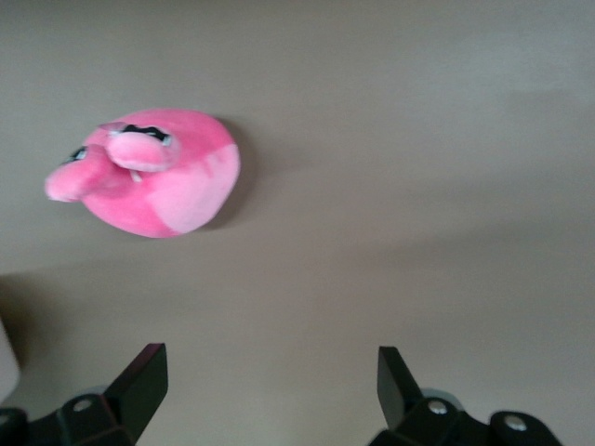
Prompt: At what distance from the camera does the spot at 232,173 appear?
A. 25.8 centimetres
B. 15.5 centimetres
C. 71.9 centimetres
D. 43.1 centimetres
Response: D.

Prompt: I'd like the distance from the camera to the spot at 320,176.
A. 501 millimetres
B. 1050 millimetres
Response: A.

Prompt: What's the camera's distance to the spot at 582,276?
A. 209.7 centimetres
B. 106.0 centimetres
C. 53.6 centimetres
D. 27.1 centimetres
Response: C.

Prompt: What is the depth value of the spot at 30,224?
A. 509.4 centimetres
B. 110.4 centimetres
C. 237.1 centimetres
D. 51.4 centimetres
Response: D.

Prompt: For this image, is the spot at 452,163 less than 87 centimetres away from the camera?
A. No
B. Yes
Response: B.

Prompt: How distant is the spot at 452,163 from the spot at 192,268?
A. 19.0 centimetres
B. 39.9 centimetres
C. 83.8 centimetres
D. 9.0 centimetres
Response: B.

